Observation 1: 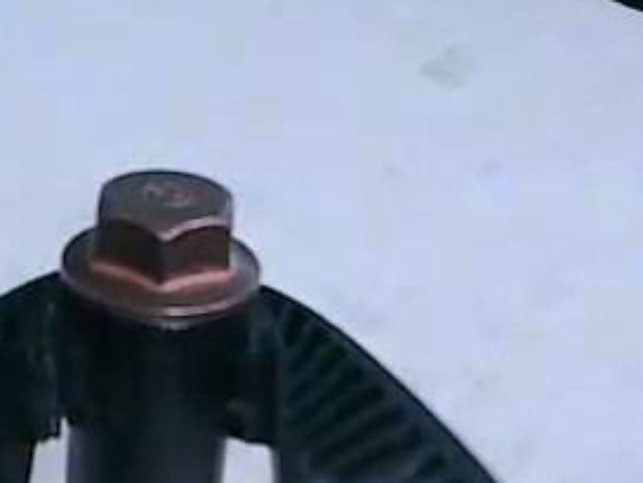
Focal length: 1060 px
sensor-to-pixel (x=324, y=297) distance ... 28.0 cm
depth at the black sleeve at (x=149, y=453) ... 12.0 cm
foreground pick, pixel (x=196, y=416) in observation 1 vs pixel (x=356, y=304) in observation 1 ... Pixel (x=196, y=416) in observation 1
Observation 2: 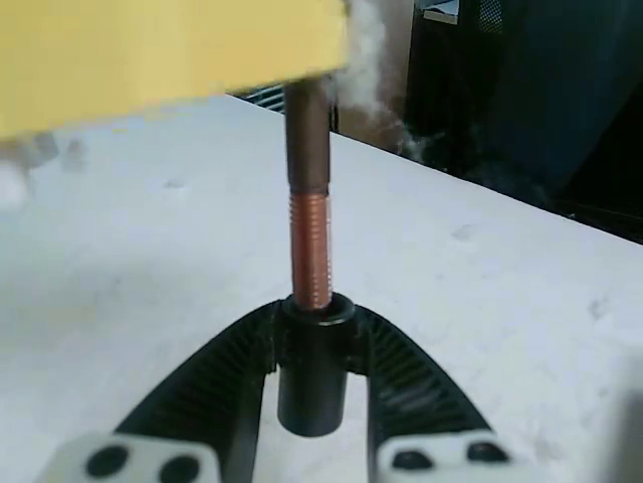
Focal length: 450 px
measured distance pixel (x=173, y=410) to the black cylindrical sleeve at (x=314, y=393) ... 4.7 cm
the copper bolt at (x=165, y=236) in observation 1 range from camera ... 11.2 cm
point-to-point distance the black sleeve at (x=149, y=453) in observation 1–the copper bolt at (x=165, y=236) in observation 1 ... 2.6 cm
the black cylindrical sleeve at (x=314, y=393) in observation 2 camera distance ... 12.6 cm
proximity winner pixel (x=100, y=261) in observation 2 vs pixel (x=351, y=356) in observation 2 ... Pixel (x=351, y=356) in observation 2
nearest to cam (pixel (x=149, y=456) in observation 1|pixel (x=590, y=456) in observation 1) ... Pixel (x=149, y=456) in observation 1
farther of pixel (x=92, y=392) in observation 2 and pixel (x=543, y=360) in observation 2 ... Pixel (x=543, y=360) in observation 2
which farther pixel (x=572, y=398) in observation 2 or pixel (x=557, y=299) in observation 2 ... Pixel (x=557, y=299) in observation 2
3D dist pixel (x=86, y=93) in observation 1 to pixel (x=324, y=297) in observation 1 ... 10.5 cm
